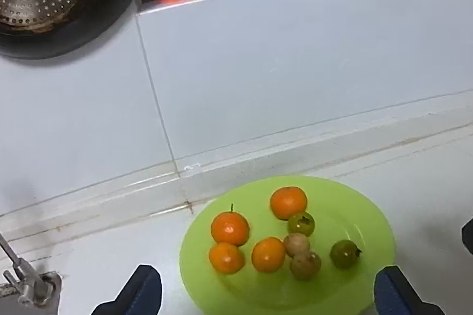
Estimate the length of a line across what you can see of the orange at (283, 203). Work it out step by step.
Actual span ≈ 4.1 cm
Endpoints: (271, 209), (305, 193)
Span in the image = √((305 - 271)² + (209 - 193)²) = 38 px
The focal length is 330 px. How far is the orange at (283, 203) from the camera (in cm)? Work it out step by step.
Depth = focal length × actual span / span in the image = 330 × 4.1 / 38 = 35.6 cm
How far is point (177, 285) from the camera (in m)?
0.32
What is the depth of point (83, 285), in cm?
32.9
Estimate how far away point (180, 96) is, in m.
0.36
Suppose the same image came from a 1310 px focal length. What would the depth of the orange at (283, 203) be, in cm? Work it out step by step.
Depth = focal length × actual span / span in the image = 1310 × 4.1 / 38 = 141.3 cm
